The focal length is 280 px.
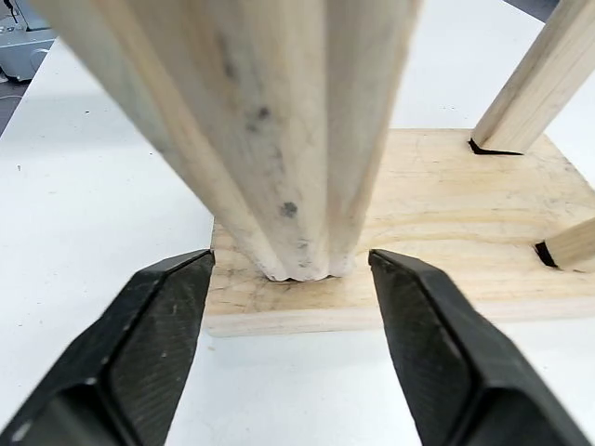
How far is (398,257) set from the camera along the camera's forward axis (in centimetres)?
8.9

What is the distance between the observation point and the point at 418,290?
0.07 meters

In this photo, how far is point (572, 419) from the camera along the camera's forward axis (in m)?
0.07

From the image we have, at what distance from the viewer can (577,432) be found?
0.08m
